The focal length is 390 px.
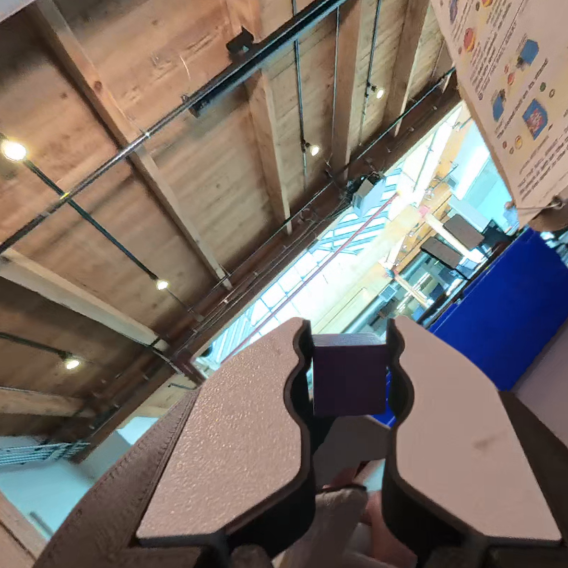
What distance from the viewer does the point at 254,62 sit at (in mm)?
3288

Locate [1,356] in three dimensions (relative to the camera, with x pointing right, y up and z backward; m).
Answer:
(-2.507, -0.769, -4.035)

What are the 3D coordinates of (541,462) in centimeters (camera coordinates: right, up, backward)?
(5.0, -3.5, -6.2)

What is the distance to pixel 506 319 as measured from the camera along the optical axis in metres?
0.389

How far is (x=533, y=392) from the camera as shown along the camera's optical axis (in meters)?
0.311

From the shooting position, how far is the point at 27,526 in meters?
0.868

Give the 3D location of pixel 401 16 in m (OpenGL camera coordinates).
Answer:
(1.511, 3.052, -4.985)

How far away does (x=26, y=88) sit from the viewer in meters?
2.819

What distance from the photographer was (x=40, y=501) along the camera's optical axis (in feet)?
13.660

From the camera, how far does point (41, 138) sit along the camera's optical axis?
3.056 metres

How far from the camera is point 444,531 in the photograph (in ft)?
0.183

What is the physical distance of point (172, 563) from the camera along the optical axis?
0.056 metres

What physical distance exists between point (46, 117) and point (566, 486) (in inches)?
135.39
